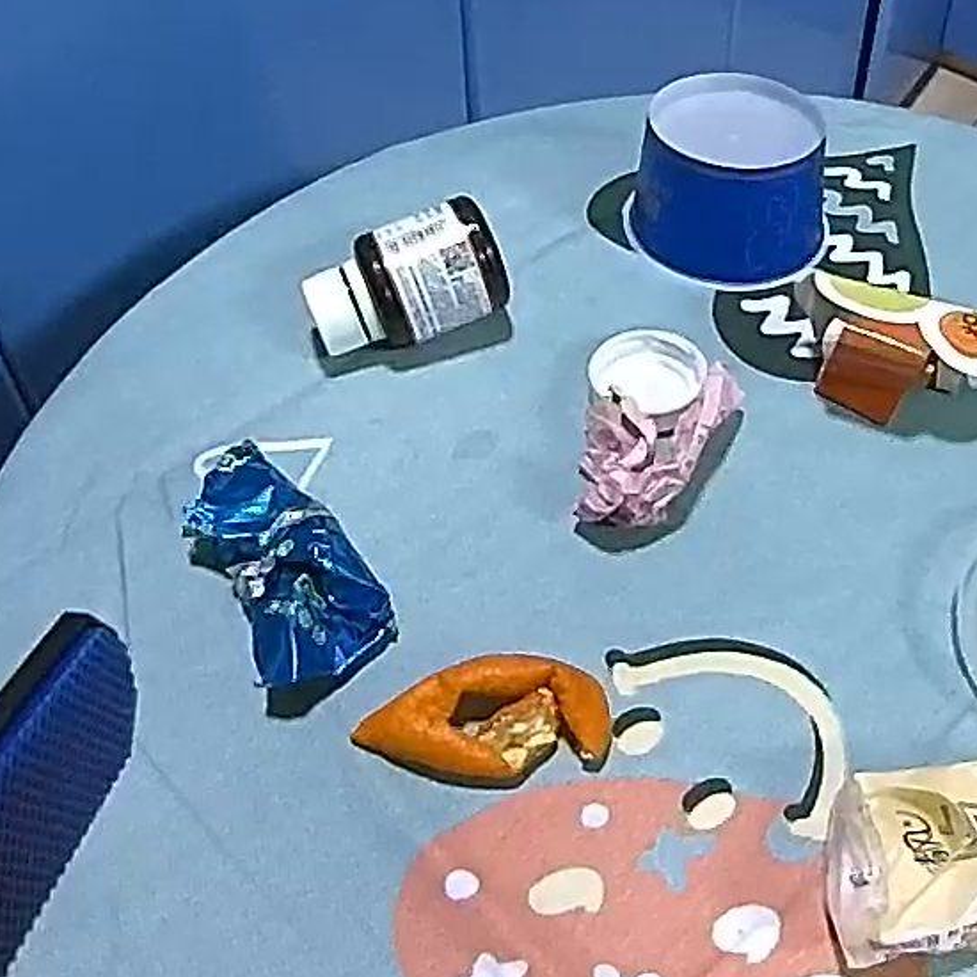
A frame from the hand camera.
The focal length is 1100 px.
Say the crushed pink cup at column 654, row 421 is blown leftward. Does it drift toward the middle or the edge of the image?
The middle.

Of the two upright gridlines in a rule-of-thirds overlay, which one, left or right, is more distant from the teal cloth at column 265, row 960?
Right.

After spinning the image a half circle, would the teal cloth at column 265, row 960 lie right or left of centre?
Right.

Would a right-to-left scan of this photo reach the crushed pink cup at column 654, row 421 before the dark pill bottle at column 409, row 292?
Yes.

